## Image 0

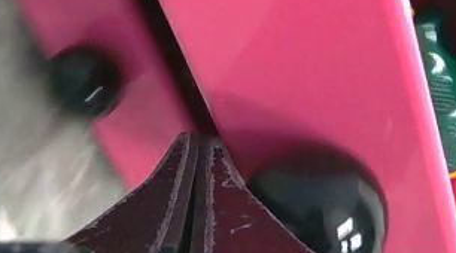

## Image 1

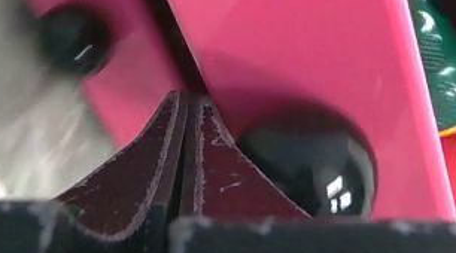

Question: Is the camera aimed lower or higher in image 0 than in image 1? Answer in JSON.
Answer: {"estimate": "higher"}

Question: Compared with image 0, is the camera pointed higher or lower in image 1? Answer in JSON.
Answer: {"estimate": "lower"}

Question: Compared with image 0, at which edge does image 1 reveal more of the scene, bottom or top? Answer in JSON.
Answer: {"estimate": "bottom"}

